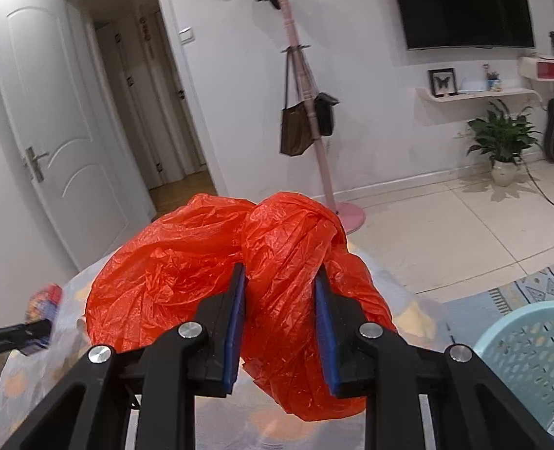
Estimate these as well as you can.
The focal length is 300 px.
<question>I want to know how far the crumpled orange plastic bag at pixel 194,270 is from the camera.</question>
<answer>The crumpled orange plastic bag at pixel 194,270 sits about 0.4ft away.</answer>
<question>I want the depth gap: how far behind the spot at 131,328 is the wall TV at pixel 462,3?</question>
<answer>Approximately 3.5ft.</answer>
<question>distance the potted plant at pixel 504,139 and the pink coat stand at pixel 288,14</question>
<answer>The distance is about 4.8ft.</answer>
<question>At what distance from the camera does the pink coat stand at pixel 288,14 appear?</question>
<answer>4.0ft, roughly.</answer>
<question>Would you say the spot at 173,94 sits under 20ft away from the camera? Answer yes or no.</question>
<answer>Yes</answer>
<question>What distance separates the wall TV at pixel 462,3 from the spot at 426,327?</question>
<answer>I get 6.5ft.</answer>
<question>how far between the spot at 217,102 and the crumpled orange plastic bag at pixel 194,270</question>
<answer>About 5.9ft, straight-line.</answer>
